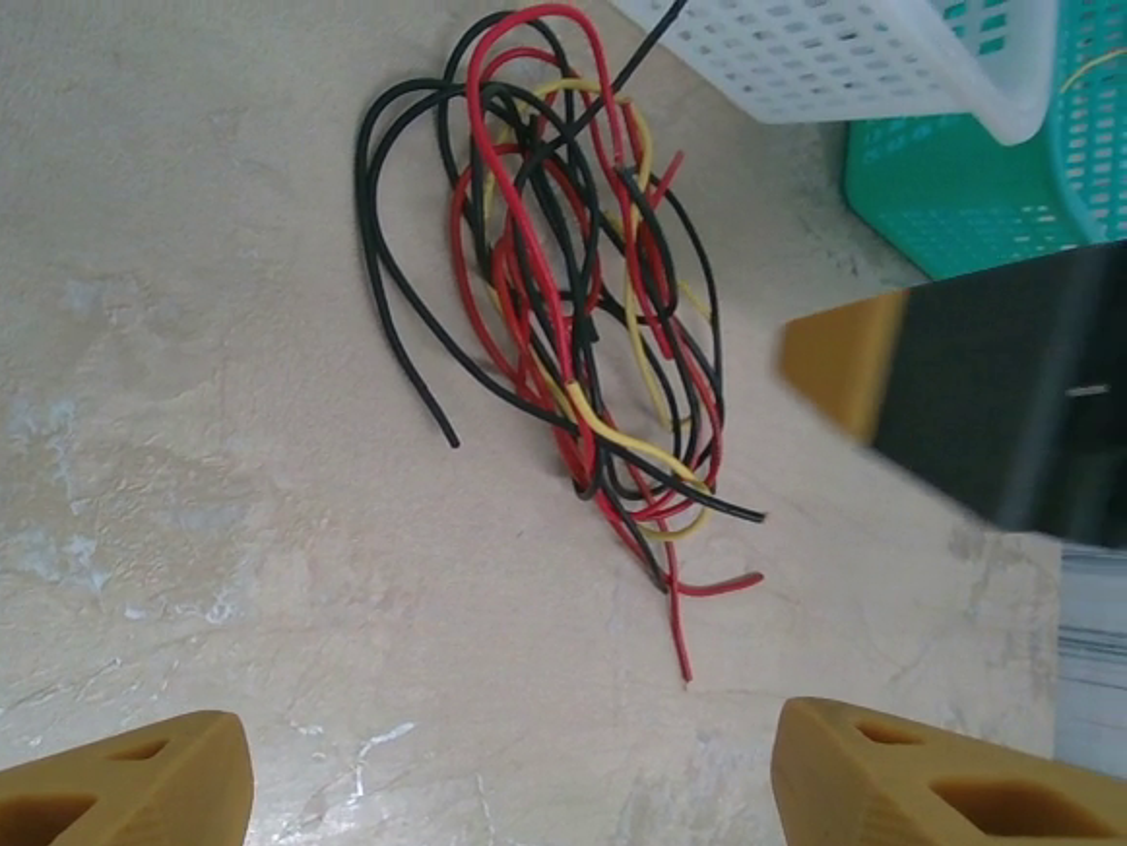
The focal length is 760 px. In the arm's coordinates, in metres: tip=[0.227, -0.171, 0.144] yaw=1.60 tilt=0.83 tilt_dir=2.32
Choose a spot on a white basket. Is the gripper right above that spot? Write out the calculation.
White basket: at (792, 59)
Spot straight below the gripper: (182, 613)
Offset right in the picture ≈ 0.198 m
Offset up in the picture ≈ 0.197 m
Picture right, in the arm's axes = (cos(yaw), sin(yaw)) = (cos(1.60), sin(1.60)) = (-0.029, 1.000)
Picture up, in the arm's axes = (-sin(yaw), cos(yaw)) = (-1.000, -0.029)
Move = offset right × picture right + offset up × picture up = 0.198 × (-0.029, 1.000) + 0.197 × (-1.000, -0.029) = (-0.203, 0.192) m
Target = tip + move = (0.227, -0.171) + (-0.203, 0.192) = (0.024, 0.021) m
Distance to move = √((-0.203)² + 0.192²) = 0.279 m
Lined up (within 0.02 m)? 0.279 ≥ 0.02, so no
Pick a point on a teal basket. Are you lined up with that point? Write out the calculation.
Teal basket: at (961, 202)
Spot straight below the gripper: (182, 613)
Offset right in the picture ≈ 0.319 m
Offset up in the picture ≈ 0.170 m
Picture right, in the arm's axes = (cos(yaw), sin(yaw)) = (cos(1.60), sin(1.60)) = (-0.029, 1.000)
Picture up, in the arm's axes = (-sin(yaw), cos(yaw)) = (-1.000, -0.029)
Move = offset right × picture right + offset up × picture up = 0.319 × (-0.029, 1.000) + 0.170 × (-1.000, -0.029) = (-0.179, 0.314) m
Target = tip + move = (0.227, -0.171) + (-0.179, 0.314) = (0.048, 0.143) m
Distance to move = √((-0.179)² + 0.314²) = 0.361 m
Lined up (within 0.02 m)? 0.361 ≥ 0.02, so no
